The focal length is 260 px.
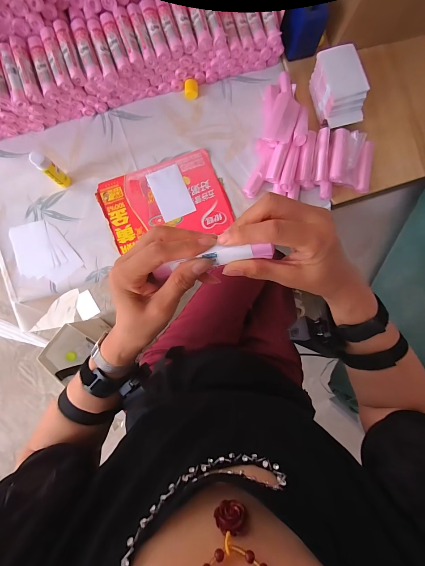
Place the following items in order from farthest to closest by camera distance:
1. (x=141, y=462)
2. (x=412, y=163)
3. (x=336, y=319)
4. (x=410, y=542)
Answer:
(x=412, y=163), (x=336, y=319), (x=141, y=462), (x=410, y=542)

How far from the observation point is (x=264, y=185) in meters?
0.62

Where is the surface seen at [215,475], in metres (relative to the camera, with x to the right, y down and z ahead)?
(0.003, 0.157, 0.213)

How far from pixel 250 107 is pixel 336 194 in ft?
1.00

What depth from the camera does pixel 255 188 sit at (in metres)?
0.61

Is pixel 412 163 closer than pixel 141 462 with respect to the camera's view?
No

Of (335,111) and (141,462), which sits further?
(335,111)

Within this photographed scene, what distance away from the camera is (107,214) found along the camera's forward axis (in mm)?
607

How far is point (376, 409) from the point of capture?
1.140ft

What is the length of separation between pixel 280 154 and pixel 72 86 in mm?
462

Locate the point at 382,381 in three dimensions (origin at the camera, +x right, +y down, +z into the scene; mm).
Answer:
(201, 117, 310)

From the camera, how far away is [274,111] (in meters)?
0.60

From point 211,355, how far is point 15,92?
64.5 centimetres

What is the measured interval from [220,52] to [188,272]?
1.994ft

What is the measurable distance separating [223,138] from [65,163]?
1.250 feet

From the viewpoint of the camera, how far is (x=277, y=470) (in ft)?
0.73

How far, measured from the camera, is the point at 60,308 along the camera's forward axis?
0.82 meters

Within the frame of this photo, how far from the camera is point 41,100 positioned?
53.9cm

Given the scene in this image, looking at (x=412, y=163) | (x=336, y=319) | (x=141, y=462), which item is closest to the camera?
(x=141, y=462)

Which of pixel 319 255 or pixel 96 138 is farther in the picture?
pixel 96 138

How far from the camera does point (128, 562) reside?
168mm

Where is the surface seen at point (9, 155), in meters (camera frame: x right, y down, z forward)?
(-0.470, -0.294, 0.603)

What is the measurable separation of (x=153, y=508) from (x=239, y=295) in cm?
43.7
